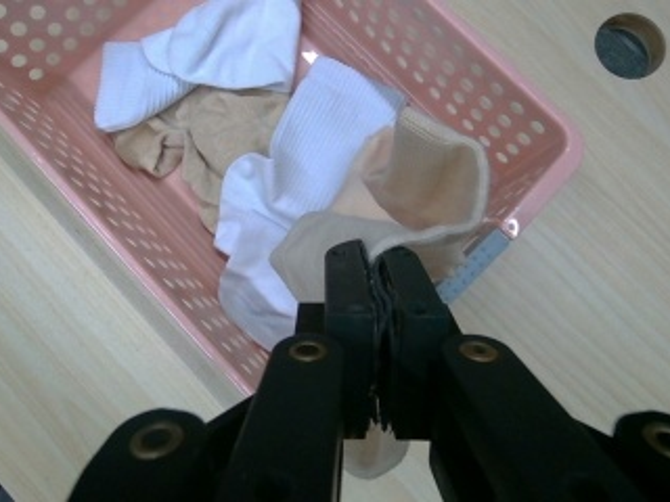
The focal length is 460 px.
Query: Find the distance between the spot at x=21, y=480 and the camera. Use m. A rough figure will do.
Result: 0.29 m
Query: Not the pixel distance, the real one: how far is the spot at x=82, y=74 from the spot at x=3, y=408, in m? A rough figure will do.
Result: 0.24 m
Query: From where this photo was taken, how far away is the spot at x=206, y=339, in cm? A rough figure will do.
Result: 22 cm
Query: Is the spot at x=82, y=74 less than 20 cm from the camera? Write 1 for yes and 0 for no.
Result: 0
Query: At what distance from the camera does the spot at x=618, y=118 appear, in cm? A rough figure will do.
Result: 32 cm
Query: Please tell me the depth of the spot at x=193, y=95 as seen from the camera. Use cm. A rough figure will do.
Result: 31 cm
